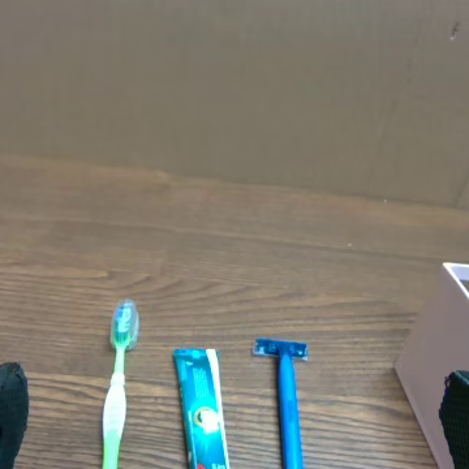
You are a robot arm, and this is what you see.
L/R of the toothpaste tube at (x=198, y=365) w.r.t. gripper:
Left
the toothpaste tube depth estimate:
301 millimetres
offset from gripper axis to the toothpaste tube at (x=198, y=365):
Left by 28 millimetres; down by 143 millimetres
